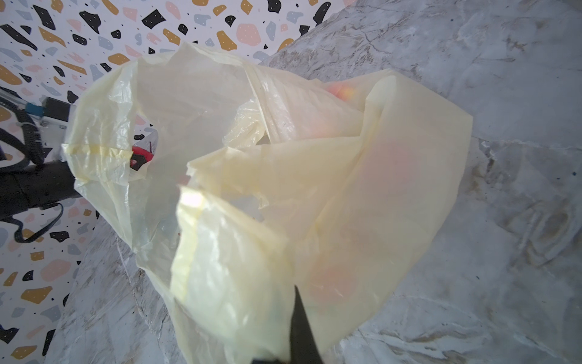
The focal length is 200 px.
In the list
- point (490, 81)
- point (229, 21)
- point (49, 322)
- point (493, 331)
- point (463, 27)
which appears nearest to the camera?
point (493, 331)

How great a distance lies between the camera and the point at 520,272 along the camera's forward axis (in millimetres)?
181

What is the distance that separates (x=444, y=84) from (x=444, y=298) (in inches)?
10.01

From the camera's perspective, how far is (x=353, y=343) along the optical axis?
0.715 ft

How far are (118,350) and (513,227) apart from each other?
0.63 metres

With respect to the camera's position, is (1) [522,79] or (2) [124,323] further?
(2) [124,323]

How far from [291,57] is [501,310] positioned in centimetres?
52.4

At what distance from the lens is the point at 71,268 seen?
63.6cm

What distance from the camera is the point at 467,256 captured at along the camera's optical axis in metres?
0.20

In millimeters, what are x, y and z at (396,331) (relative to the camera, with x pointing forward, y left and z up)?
(205, -111, -142)

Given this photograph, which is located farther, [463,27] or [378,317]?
[463,27]

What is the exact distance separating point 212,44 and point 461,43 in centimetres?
53.1

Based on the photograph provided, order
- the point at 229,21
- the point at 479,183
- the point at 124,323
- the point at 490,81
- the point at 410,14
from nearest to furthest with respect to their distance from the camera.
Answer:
1. the point at 479,183
2. the point at 490,81
3. the point at 410,14
4. the point at 124,323
5. the point at 229,21

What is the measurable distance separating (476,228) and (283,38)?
1.797ft

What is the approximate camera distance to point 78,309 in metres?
0.52

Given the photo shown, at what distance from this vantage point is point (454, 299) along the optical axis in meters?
0.19

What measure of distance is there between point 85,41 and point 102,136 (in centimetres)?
53.1

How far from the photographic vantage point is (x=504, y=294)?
180mm

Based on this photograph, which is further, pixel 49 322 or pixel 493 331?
pixel 49 322

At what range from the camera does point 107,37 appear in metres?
0.50

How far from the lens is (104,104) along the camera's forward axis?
0.642ft

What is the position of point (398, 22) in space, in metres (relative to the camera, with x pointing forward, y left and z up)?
(0.367, -0.202, 0.266)

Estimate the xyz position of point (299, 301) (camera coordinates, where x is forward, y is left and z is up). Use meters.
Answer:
(0.072, -0.004, -0.040)
